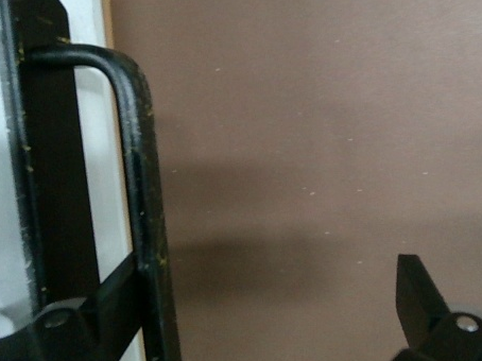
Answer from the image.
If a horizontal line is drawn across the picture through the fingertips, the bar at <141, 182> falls above it.
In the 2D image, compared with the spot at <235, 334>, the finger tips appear higher.
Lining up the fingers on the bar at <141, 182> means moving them 38 mm to the left and 47 mm up.
